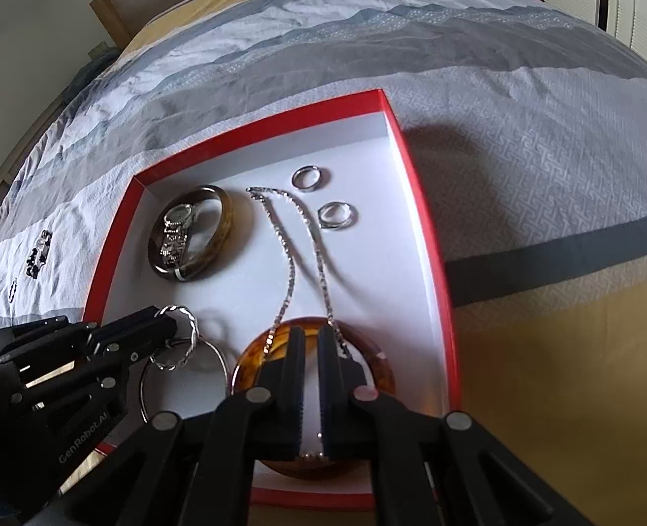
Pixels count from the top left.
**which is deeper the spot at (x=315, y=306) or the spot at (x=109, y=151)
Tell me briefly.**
That would be the spot at (x=109, y=151).

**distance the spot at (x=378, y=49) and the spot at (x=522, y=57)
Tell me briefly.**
Straight line: 15.8 cm.

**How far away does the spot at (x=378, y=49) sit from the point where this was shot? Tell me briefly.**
It's about 26.0 cm away.

